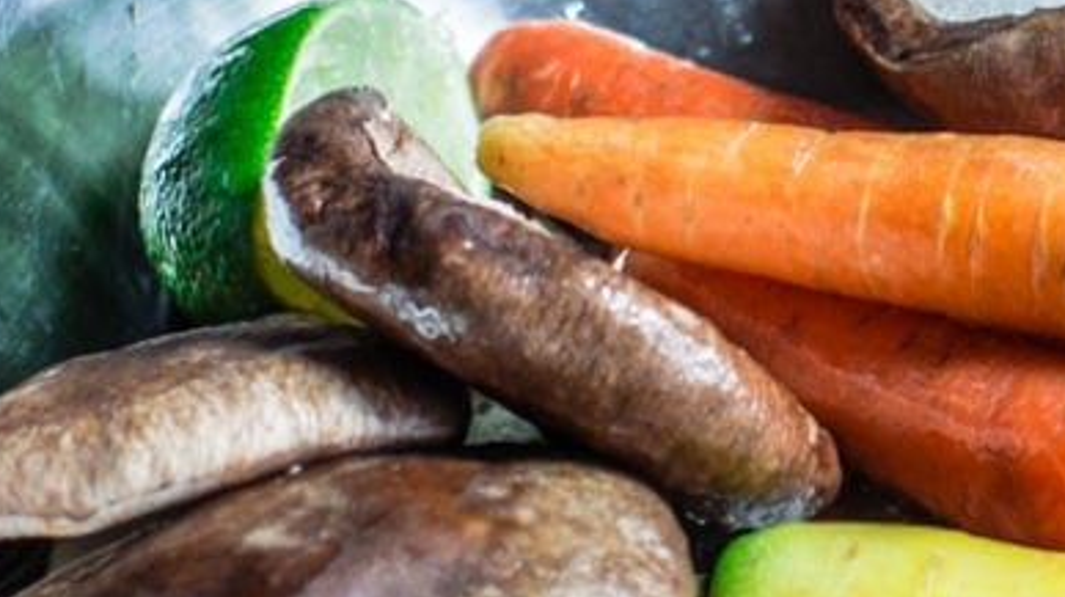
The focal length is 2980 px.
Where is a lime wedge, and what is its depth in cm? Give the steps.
Location: (246, 125)
Opposite edges: (152, 265), (419, 9)
Span in the image = √((419 - 152)² + (265 - 9)²) = 370 px
Real span ≈ 4.4 cm
Distance from the camera = focal length · real span / span in the image = 2980 · 4.4 / 370 = 35.4 cm
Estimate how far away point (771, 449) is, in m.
0.316
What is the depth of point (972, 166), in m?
0.346
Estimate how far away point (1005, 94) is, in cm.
35.8
